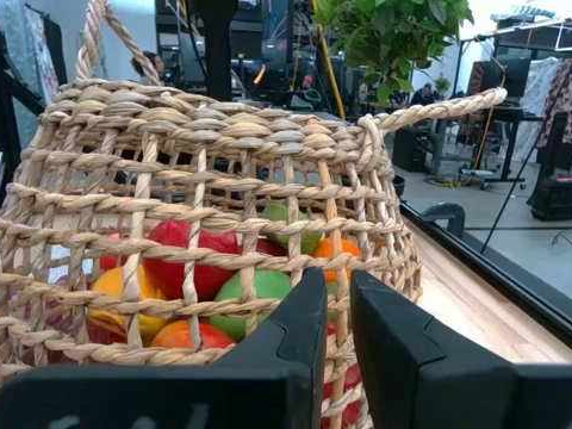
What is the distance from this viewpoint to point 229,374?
34mm

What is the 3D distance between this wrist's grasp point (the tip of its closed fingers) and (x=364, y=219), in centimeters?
11.5

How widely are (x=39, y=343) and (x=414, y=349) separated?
0.18 metres

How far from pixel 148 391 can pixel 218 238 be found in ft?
0.52

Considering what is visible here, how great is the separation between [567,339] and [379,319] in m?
0.43

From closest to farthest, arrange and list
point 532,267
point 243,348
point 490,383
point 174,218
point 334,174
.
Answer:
point 490,383 → point 243,348 → point 174,218 → point 334,174 → point 532,267

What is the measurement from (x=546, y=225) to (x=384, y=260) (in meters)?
4.09

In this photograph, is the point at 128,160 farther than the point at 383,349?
Yes

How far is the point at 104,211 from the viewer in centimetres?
18.4

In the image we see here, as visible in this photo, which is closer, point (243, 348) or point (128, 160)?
point (243, 348)

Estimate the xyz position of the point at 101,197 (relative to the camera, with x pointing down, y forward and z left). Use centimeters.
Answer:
(-0.8, 18.5, 8.6)

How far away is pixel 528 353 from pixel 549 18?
630.1cm

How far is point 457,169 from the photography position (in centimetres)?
519.7

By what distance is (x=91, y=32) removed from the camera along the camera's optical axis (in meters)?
0.31

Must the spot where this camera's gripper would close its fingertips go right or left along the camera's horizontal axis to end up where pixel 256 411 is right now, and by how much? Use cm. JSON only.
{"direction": "left", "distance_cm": 1.9}

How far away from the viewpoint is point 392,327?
7.4cm

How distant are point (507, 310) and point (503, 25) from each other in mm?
6069

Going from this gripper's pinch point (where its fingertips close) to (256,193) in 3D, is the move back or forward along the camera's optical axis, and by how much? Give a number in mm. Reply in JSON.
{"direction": "forward", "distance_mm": 87}

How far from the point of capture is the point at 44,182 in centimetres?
21.1

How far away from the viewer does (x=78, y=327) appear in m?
0.18

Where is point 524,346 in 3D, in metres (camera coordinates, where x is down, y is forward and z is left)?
(0.137, 0.386, -0.249)

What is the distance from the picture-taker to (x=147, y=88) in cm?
20.8

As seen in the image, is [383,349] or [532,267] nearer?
[383,349]

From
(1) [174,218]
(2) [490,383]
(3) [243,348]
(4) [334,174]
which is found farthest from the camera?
(4) [334,174]

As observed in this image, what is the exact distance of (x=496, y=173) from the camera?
4.90 metres

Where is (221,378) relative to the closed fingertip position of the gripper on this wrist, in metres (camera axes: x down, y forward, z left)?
(-0.005, -0.074, 0.022)

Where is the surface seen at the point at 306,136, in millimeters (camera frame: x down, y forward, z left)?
(-44, 219, -12)
